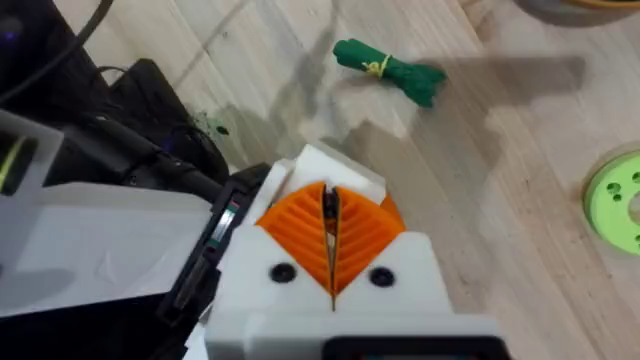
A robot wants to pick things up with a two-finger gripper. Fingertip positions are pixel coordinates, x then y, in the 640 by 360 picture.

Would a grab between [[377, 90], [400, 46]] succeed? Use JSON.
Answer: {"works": true}

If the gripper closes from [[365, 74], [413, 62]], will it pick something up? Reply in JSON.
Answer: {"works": false, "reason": "too_narrow"}

